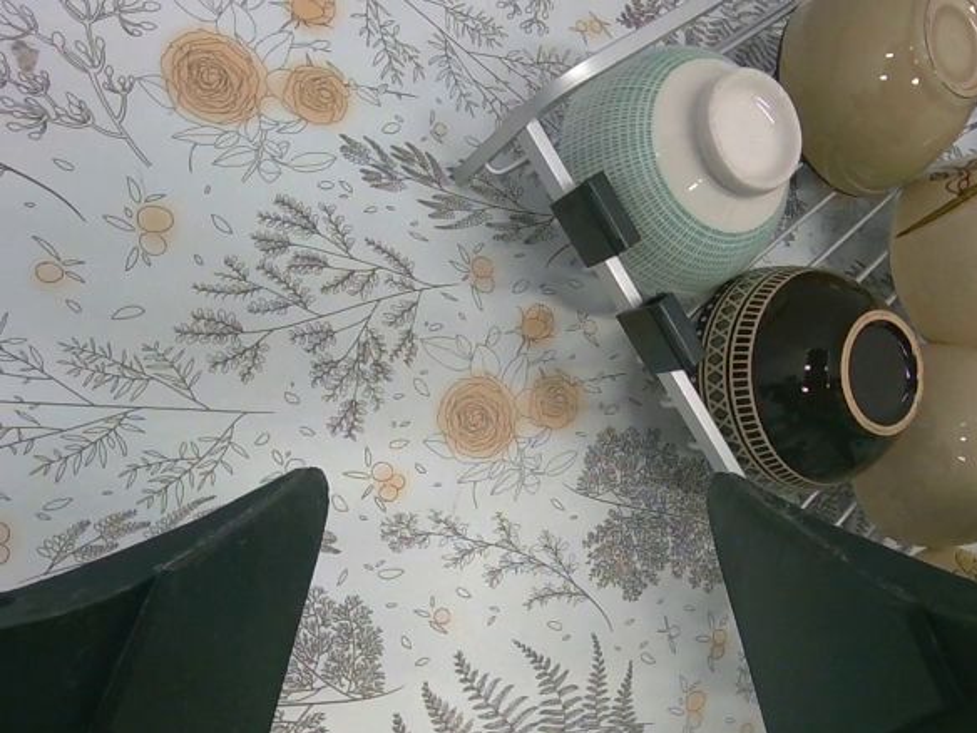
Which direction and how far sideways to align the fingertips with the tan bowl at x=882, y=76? The lateral offset of the tan bowl at x=882, y=76 from the gripper fingertips is 171 millimeters right.
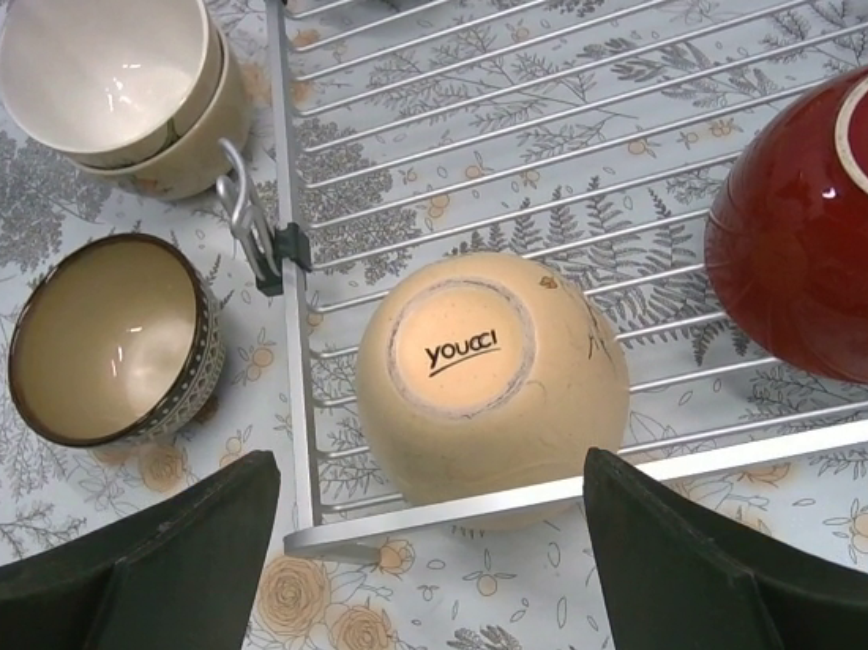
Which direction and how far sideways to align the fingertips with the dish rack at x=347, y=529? The lateral offset of the dish rack at x=347, y=529 from the gripper fingertips is 28 millimeters left.
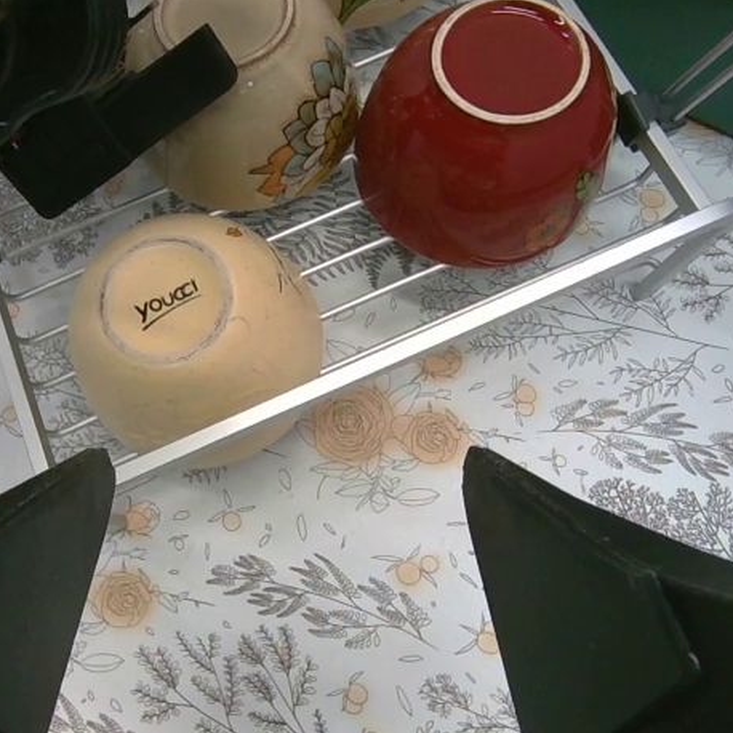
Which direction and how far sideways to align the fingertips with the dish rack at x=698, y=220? The lateral offset of the dish rack at x=698, y=220 from the gripper fingertips is 151 millimeters right.
